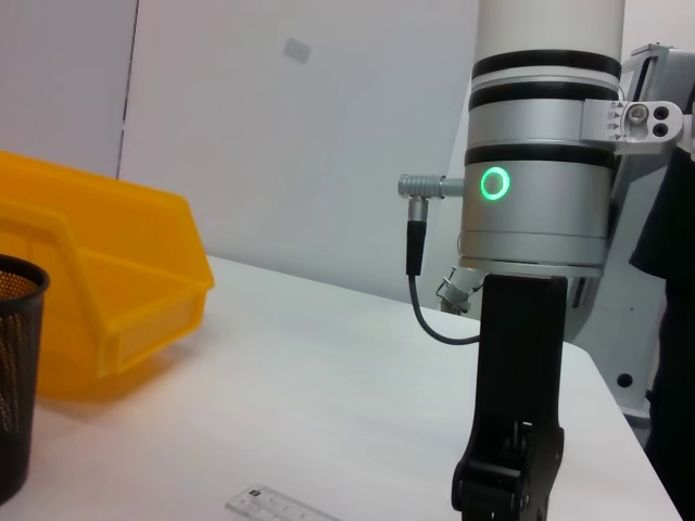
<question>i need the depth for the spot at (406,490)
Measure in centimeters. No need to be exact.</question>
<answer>Estimated at 40 cm.</answer>
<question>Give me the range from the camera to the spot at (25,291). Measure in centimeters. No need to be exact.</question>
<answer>34 cm or so.</answer>
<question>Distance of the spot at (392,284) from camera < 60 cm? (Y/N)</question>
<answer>N</answer>
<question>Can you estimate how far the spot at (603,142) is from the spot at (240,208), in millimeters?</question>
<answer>Roughly 633 mm in a straight line.</answer>
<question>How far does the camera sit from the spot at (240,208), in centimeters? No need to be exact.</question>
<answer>Depth: 83 cm.</answer>
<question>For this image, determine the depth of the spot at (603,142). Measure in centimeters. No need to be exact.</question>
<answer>The spot at (603,142) sits about 24 cm away.</answer>
